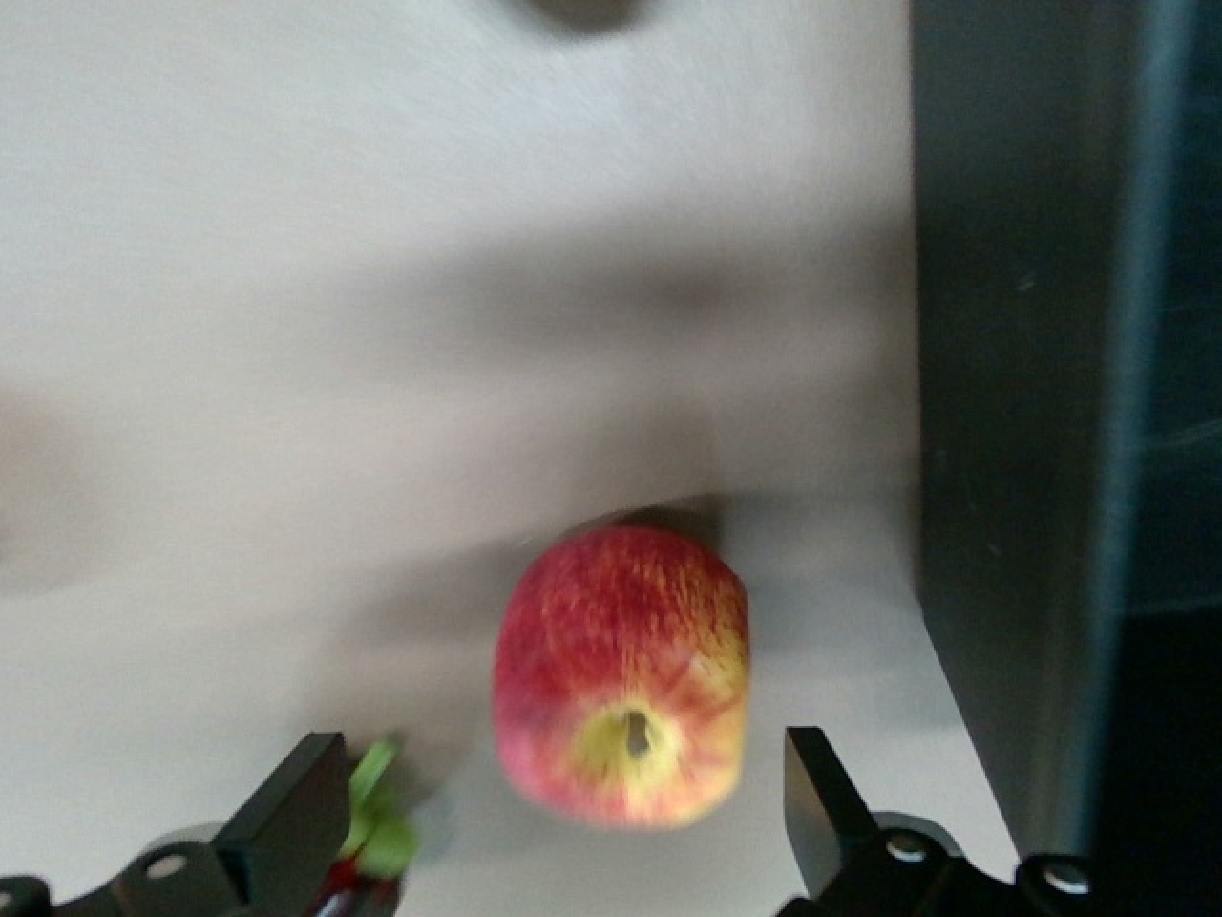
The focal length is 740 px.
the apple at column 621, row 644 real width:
0.058 m
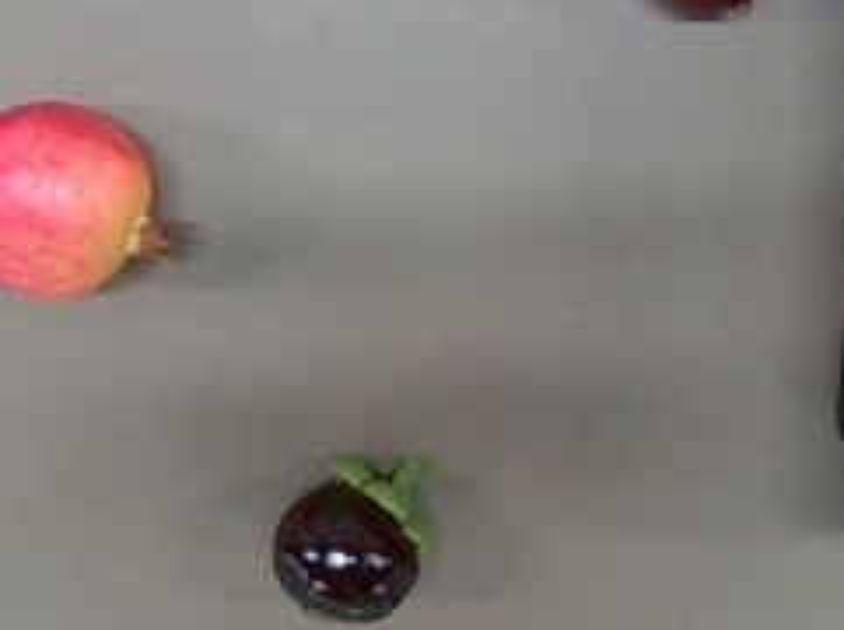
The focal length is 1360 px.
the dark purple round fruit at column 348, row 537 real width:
0.062 m
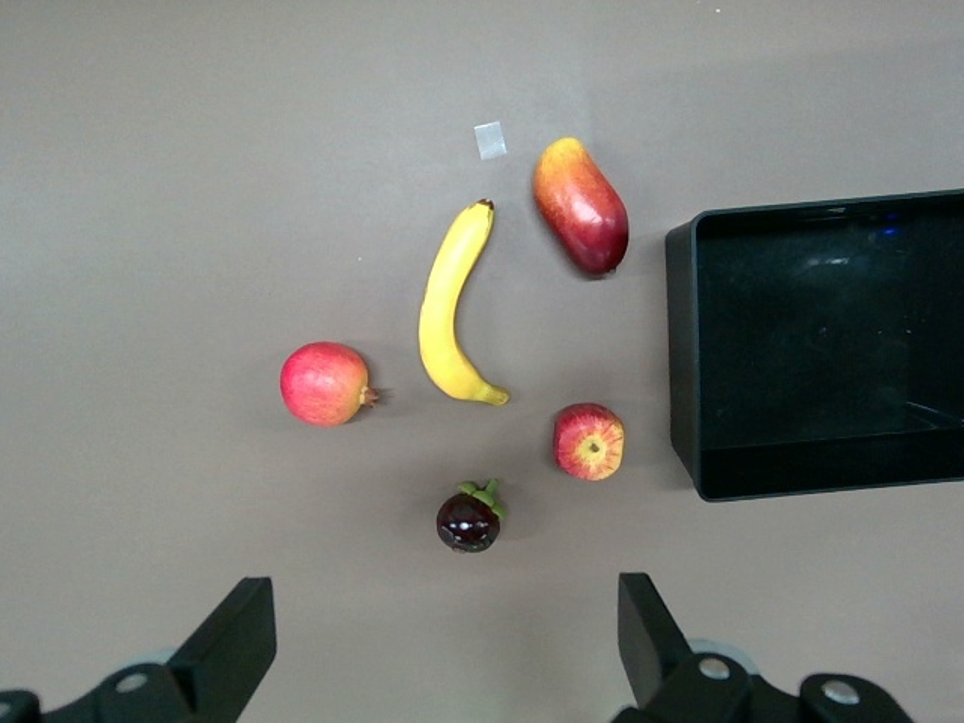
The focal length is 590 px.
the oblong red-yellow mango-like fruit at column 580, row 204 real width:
0.060 m
